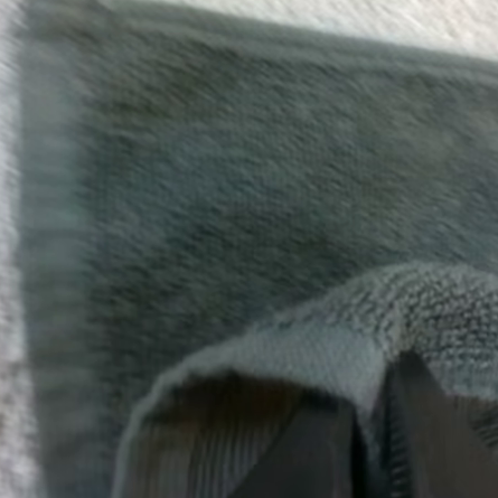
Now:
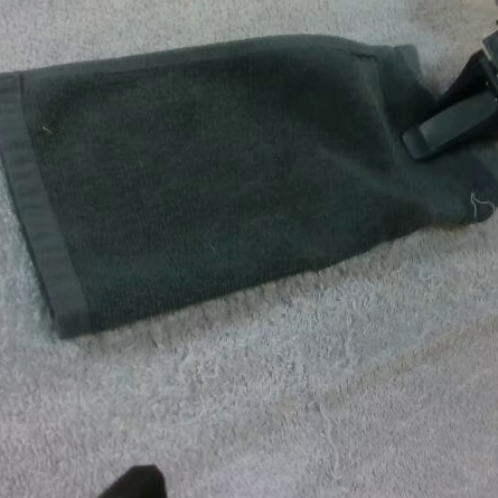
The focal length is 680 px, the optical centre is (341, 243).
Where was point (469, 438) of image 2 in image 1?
out of view
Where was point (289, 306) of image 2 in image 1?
out of view
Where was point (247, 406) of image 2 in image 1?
out of view
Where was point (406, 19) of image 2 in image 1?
out of view
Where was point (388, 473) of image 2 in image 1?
out of view
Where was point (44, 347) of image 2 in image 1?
out of view
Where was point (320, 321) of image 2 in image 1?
out of view
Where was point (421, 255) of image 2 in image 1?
out of view
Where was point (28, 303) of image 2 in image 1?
out of view
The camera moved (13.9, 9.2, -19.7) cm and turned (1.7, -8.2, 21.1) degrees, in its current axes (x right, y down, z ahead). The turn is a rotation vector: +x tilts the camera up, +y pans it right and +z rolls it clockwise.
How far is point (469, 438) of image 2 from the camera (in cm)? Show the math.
Match in image 1: out of view, so can't triangulate
Estimated depth ≈ 31.5 cm
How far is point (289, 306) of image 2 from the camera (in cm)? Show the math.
Match in image 1: out of view, so can't triangulate
Estimated depth ≈ 30.8 cm
